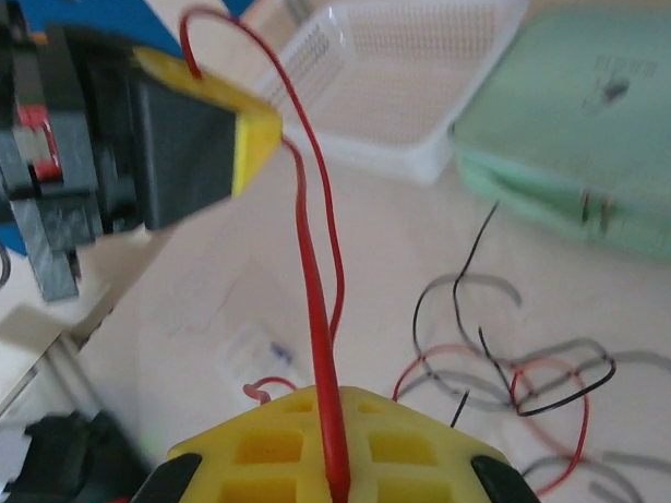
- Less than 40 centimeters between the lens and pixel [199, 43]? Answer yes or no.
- no
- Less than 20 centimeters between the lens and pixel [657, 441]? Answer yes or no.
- no
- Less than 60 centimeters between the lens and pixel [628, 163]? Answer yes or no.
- yes
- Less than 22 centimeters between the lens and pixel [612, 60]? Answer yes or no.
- no
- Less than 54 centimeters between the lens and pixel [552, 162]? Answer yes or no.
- yes
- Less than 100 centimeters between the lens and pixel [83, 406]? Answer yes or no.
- yes
